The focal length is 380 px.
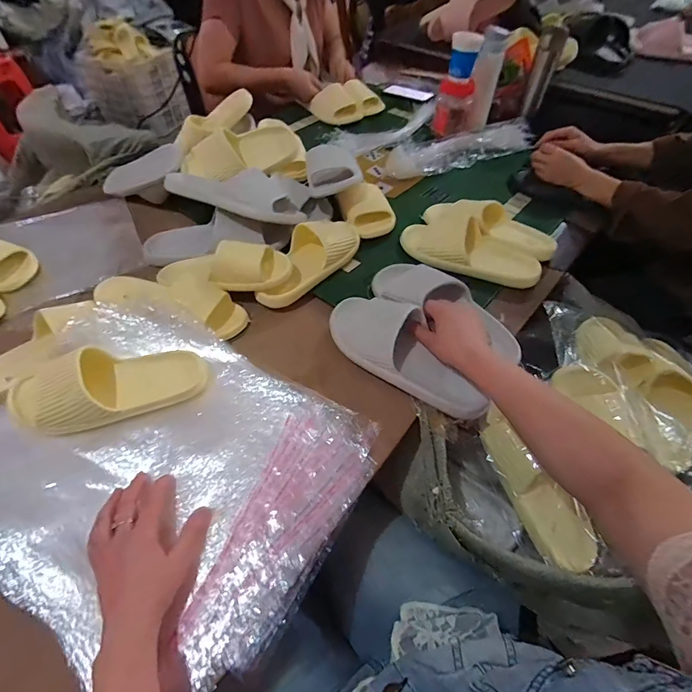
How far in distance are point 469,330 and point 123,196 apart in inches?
32.66

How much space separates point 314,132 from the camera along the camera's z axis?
3.530 ft

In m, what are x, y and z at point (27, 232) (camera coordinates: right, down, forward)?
(-0.656, -0.233, 0.782)

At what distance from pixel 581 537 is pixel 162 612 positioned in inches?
20.31

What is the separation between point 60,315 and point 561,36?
130.6 centimetres

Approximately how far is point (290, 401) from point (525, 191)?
779 millimetres

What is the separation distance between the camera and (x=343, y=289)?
684 millimetres

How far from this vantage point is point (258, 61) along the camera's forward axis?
3.720 ft

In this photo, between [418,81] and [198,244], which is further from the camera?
[418,81]

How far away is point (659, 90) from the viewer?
1112mm

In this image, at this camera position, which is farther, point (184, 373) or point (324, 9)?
point (324, 9)

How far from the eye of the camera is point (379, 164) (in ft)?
3.34

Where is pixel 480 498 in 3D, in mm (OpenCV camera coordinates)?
(197, 223, 558)

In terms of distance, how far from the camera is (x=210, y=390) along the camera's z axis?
533mm

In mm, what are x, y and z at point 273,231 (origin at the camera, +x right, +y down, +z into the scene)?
(-138, -219, 731)

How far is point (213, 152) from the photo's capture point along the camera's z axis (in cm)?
75.7

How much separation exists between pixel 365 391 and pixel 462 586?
11.28 inches

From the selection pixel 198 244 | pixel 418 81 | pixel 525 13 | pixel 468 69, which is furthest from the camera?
pixel 418 81

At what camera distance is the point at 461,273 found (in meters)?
0.72

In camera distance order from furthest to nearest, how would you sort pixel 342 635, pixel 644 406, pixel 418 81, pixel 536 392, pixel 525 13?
pixel 418 81 > pixel 525 13 > pixel 644 406 > pixel 342 635 > pixel 536 392

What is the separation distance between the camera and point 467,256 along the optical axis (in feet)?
2.30

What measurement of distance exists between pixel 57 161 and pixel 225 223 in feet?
2.45

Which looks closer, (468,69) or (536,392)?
(536,392)
